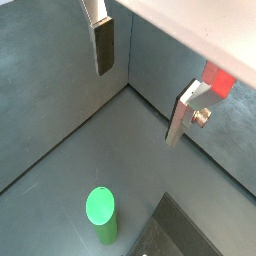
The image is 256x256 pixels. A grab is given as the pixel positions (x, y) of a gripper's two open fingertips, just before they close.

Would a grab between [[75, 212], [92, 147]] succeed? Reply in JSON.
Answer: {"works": false, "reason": "misses"}

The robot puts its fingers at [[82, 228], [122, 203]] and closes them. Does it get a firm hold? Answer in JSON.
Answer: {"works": true}

